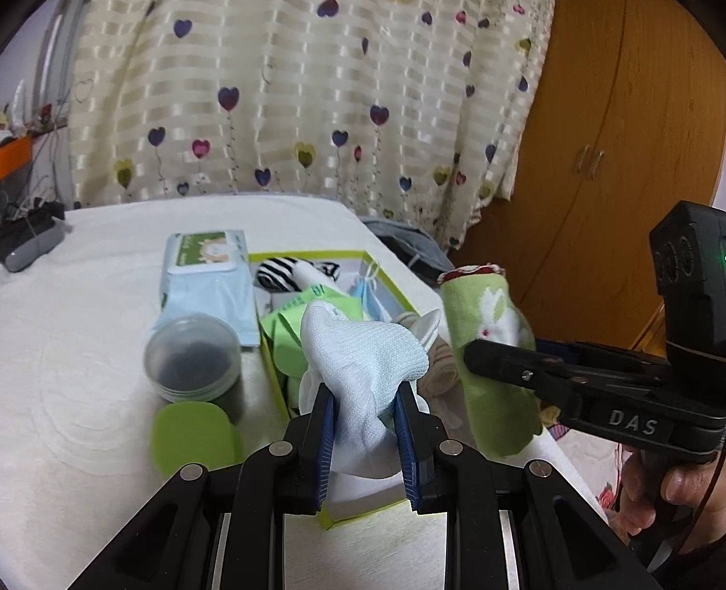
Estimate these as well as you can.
Q: Quick one: depth of the bundled white sock seen at [363, 352] (centimetres)? Answer in JSON.
A: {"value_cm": 11.0}
Q: What's the camera's distance to the zebra-striped sock seen at [281, 271] (centimetres)? Answer in JSON.
A: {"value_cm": 29.3}
Q: Could you estimate how far the point at [450, 115] is from the camera (centimetres)? Answer in JSON.
A: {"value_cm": 79.3}
Q: Which is farther from the spot the photo was taken from, the green-rimmed box seen at [395, 288] or the green oval lid seen at [193, 441]? Answer in JSON.
A: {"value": "green-rimmed box"}
Q: In this picture, how far from the camera is the point at [199, 153] (centimetres)? Answer in JSON.
A: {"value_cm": 58.2}
